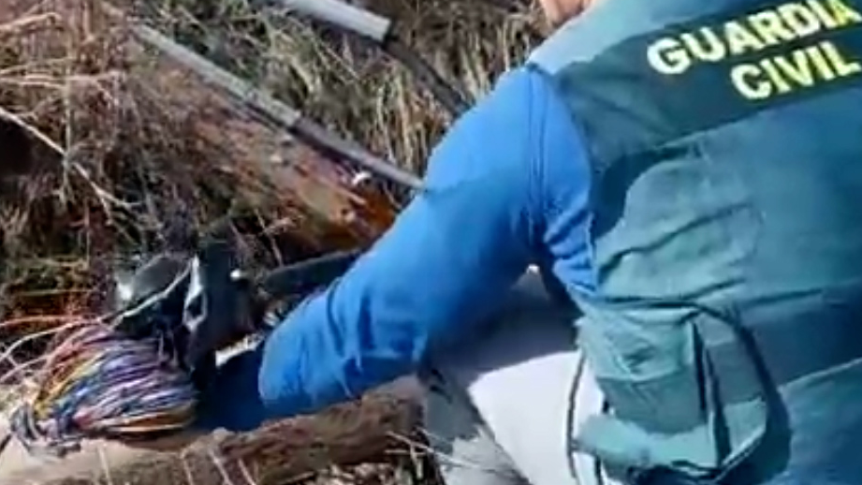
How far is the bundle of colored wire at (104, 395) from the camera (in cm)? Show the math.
Endpoints: (15, 406), (197, 405)
True size ≈ 21.3 cm
Size in pixels = √((197 - 15)² + (406 - 405)²) = 182 px
Focal length ≈ 1970 px
Distance from the camera = focal length × true size / size in pixels = 1970 × 21.3 / 182 = 230.6 cm
